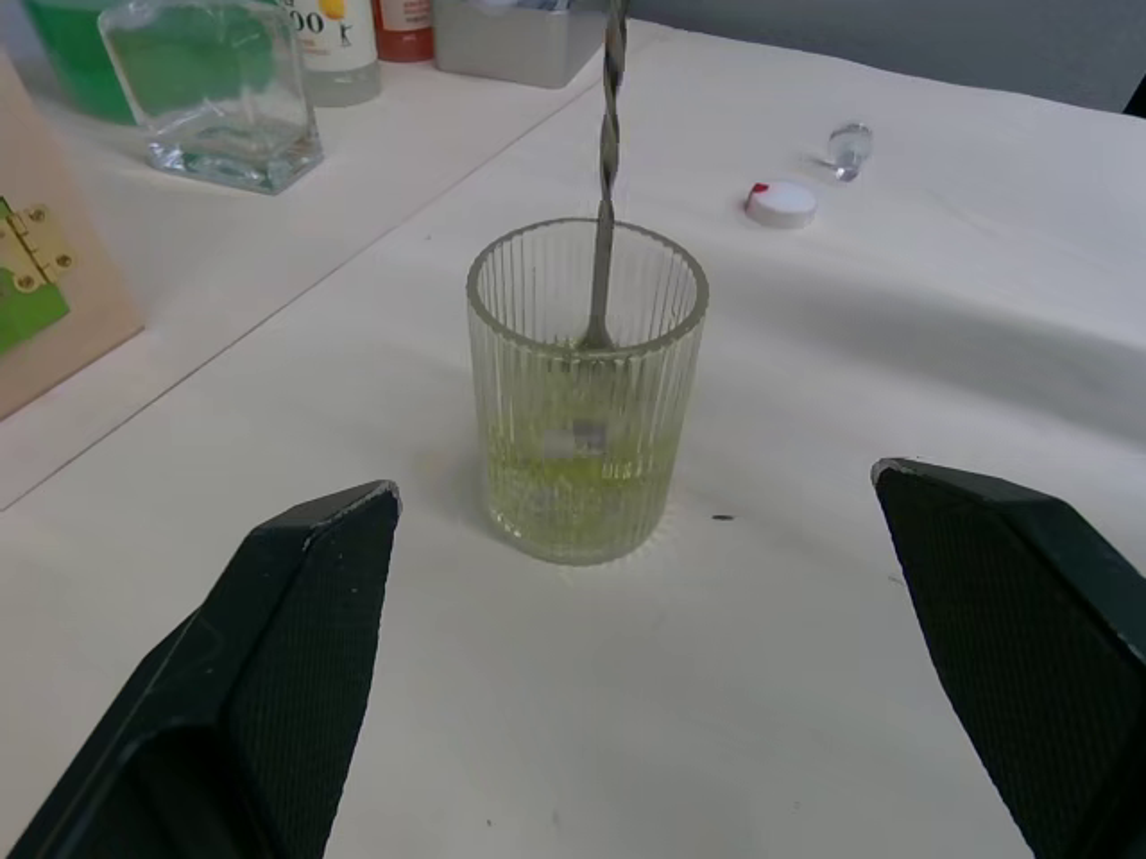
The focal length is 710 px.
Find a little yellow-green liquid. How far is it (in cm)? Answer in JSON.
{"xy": [577, 478], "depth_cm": 22.5}
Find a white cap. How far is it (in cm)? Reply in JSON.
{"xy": [779, 201], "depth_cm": 40.2}
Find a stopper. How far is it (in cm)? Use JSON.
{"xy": [847, 142], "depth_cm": 44.1}
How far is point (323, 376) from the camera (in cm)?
30.5
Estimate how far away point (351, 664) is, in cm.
8.1
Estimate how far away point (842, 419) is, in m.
0.293
